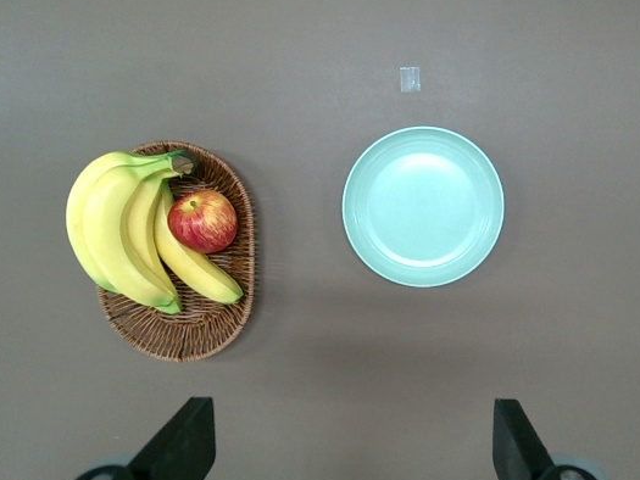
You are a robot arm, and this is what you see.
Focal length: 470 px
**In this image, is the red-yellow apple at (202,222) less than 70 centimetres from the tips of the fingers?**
yes

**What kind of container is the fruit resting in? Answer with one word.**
Basket

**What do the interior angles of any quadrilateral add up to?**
They add up to 360 degrees.

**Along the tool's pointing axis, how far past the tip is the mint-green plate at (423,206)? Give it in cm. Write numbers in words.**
forty-four centimetres

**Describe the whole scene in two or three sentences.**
A woven brown basket holding a bunch of bananas and a red-yellow apple sits on the left of a plain grey surface. An empty mint-green plate lies on the right, with a small shiny clear patch just above it. Two black gripper fingers show at the bottom edge.

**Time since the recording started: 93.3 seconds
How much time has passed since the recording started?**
93.3 seconds

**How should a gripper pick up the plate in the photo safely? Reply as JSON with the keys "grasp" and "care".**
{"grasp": "hold it by the rim", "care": "lift slowly and keep it level"}

